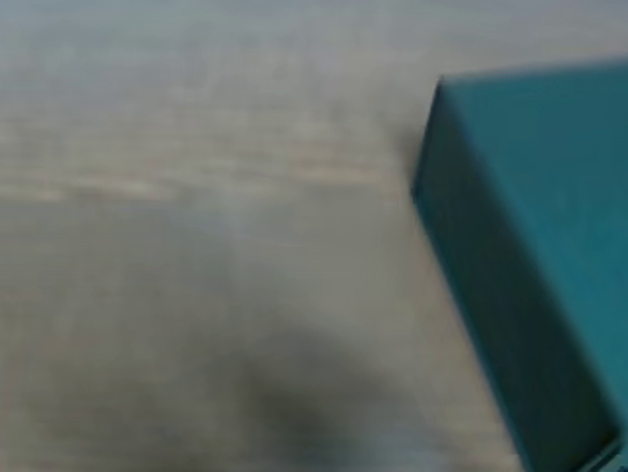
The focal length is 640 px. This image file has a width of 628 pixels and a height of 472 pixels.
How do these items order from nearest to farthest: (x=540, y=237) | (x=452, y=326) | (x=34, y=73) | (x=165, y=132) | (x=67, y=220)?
(x=540, y=237) → (x=452, y=326) → (x=67, y=220) → (x=165, y=132) → (x=34, y=73)

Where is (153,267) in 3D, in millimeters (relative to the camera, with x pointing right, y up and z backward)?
(-83, -16, -324)

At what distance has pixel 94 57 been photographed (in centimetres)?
43.6

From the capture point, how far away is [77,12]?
1.540ft

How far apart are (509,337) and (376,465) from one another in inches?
3.03

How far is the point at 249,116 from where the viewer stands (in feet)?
1.325

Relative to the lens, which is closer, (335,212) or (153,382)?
(153,382)

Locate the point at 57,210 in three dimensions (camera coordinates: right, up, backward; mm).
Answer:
(-141, 14, -345)

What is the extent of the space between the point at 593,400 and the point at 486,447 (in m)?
0.076

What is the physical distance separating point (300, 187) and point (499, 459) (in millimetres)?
180

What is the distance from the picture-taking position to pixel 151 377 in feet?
0.933

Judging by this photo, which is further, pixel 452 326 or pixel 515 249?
pixel 452 326

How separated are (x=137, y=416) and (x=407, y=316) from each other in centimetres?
13.6

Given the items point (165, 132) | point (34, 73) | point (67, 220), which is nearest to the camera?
point (67, 220)

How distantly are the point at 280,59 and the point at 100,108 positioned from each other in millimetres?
126

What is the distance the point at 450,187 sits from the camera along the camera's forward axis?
30.2cm

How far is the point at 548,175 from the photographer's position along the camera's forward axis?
263 millimetres

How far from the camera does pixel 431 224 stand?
0.337m

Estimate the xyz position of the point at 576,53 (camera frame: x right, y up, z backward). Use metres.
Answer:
(0.186, 0.129, -0.465)

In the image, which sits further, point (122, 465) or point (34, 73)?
point (34, 73)

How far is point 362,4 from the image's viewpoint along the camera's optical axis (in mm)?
492

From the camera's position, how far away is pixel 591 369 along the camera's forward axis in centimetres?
20.7

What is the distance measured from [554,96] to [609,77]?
0.109 ft
